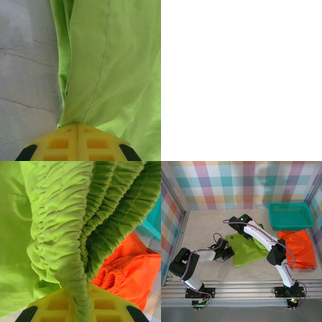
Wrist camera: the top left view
the surface at (113,12) observed depth - 7.9 cm
Euclidean the green fabric at pixel (105,67)–the surface at (113,12) - 3.3 cm
nearer of the surface at (30,82) and the surface at (157,61) - the surface at (30,82)
